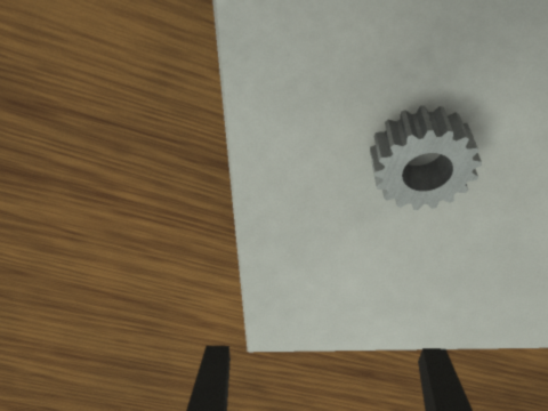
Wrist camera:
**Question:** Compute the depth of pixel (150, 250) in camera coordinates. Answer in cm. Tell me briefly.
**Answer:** Pixel (150, 250) is at a depth of 26.6 cm.

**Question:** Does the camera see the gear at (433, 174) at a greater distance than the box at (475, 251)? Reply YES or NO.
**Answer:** NO

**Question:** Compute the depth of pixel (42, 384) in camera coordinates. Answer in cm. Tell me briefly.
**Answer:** The depth of pixel (42, 384) is 35.0 cm.

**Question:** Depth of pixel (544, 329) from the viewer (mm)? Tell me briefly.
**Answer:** Pixel (544, 329) is at a depth of 219 mm.

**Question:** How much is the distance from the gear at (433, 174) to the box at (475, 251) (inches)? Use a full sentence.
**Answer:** The actual distance between the gear at (433, 174) and the box at (475, 251) is close to 1.7 in.

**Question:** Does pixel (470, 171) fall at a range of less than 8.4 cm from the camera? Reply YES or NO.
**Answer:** NO

